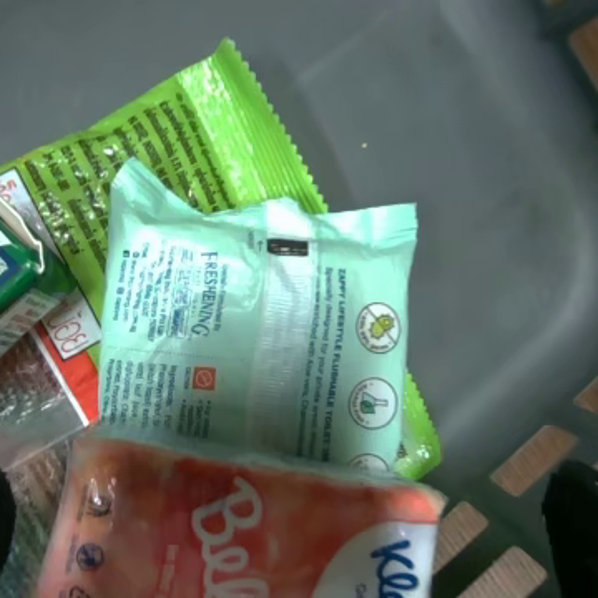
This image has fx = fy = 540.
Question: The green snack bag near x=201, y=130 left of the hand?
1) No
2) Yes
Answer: 2

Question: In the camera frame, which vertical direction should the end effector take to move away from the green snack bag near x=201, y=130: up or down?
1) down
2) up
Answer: 1

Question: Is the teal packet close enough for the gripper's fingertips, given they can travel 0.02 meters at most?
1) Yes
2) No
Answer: 2

